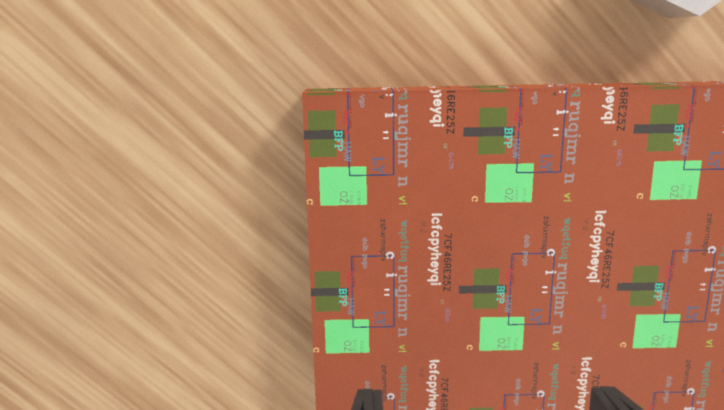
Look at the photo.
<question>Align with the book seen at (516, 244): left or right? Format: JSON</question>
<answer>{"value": "right"}</answer>
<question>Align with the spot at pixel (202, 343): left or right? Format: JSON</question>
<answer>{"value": "left"}</answer>
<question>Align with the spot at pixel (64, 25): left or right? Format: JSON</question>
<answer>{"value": "left"}</answer>
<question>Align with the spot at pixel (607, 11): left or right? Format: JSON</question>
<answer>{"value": "right"}</answer>
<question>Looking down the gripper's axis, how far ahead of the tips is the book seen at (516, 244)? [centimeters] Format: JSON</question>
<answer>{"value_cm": 11.8}</answer>
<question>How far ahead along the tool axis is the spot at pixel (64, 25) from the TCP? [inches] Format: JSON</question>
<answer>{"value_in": 5.4}</answer>
